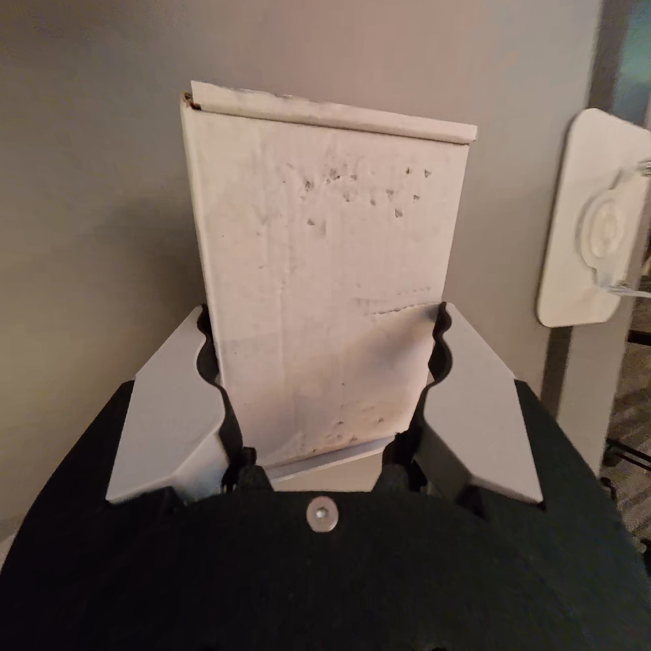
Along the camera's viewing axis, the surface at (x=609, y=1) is 26 centimetres out.
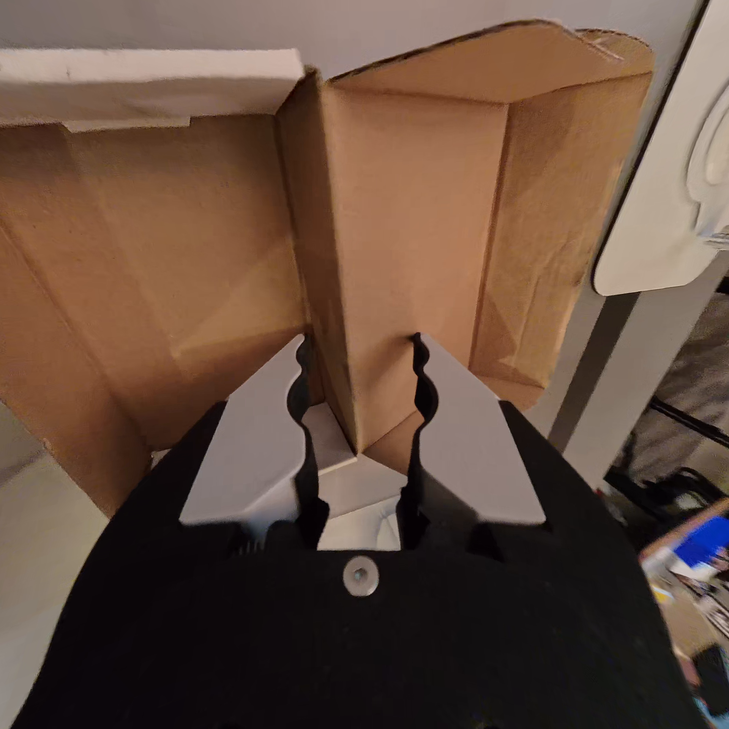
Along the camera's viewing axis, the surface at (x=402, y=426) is 17 centimetres out.
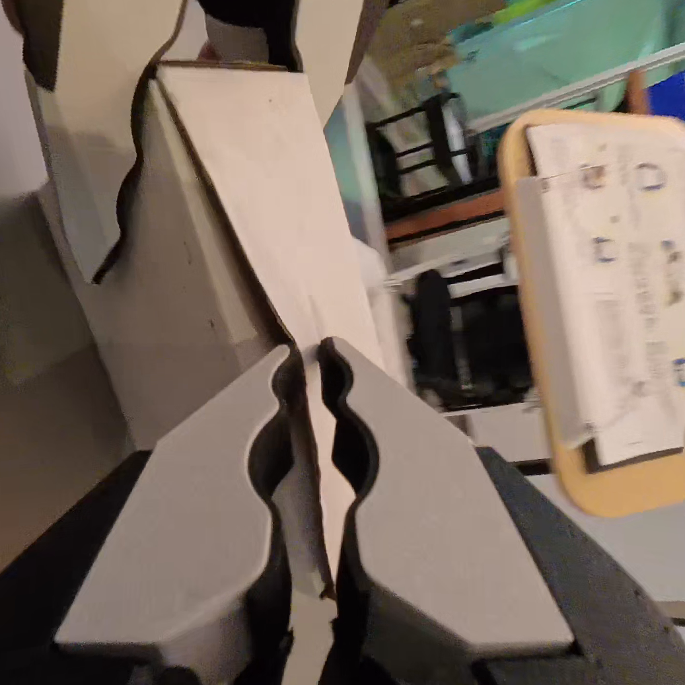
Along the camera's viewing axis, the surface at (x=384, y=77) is 429 centimetres out.
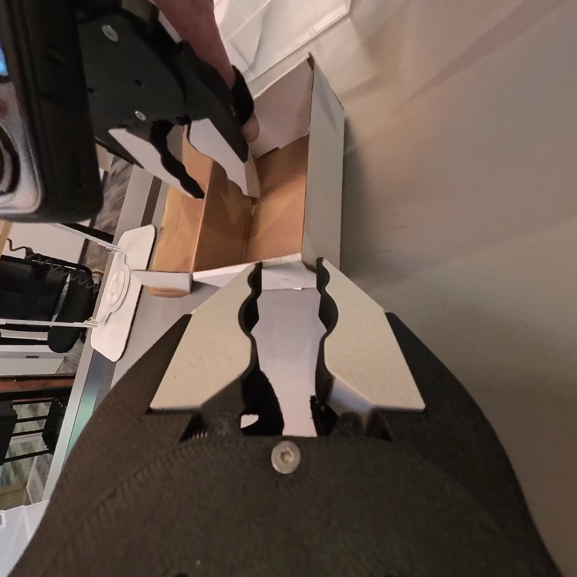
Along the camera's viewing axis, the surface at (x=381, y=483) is 5 centimetres out.
